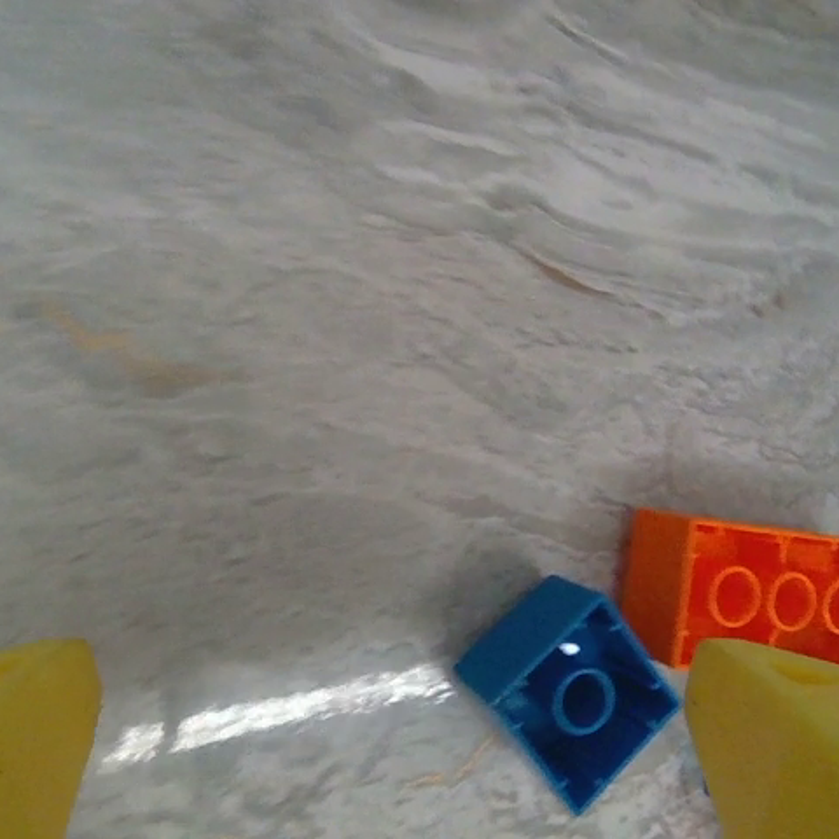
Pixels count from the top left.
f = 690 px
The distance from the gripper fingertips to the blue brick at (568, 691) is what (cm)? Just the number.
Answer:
7.0
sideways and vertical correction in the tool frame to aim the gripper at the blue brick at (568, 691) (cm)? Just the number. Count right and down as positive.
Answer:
[3.8, 4.4]
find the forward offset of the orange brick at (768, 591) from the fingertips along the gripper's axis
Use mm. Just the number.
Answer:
51
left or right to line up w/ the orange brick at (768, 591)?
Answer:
right
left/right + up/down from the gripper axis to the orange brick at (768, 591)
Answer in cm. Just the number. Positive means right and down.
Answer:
[8.3, 2.7]
